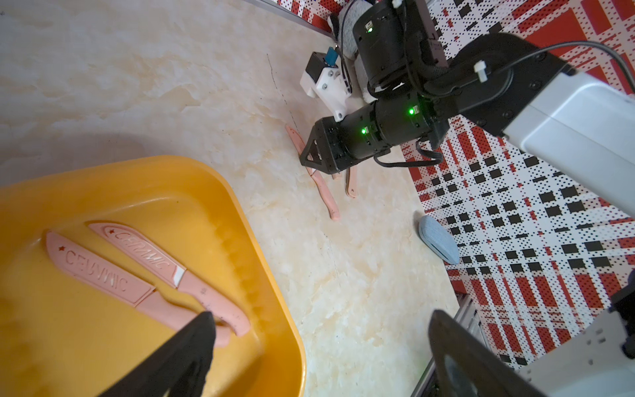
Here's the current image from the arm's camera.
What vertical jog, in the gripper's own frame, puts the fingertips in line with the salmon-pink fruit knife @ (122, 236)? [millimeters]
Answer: It's 35 mm down.
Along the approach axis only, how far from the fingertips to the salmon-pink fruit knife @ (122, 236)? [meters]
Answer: I'd say 0.104 m.
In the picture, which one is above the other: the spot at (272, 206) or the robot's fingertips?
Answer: The spot at (272, 206) appears above the robot's fingertips in the picture.
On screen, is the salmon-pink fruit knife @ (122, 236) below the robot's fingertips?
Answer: No.
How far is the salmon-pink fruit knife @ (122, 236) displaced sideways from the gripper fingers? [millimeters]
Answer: Looks like 181 mm left.
